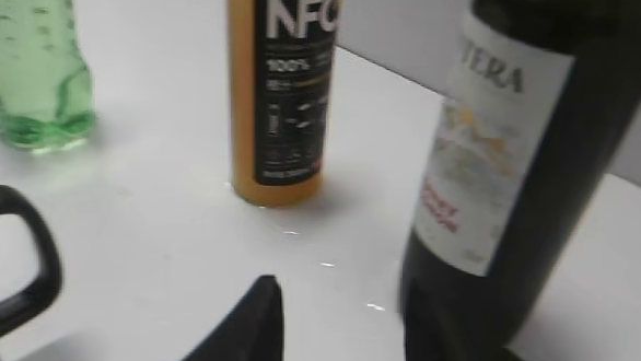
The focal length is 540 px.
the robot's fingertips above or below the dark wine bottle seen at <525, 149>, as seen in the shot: below
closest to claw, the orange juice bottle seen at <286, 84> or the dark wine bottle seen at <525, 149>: dark wine bottle
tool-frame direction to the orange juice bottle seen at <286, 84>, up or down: up
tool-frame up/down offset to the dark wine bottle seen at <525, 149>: up: 2.2 cm
